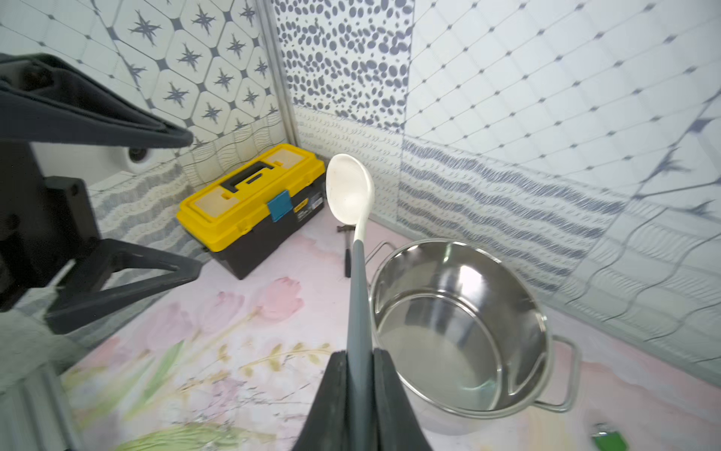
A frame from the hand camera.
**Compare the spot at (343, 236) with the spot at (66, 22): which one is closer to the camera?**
the spot at (66, 22)

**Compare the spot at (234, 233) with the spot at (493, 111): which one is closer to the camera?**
the spot at (493, 111)

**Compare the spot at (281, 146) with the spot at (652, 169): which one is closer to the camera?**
the spot at (652, 169)

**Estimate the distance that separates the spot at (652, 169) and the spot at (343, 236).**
61.1 centimetres

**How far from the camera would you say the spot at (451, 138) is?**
53.0 centimetres

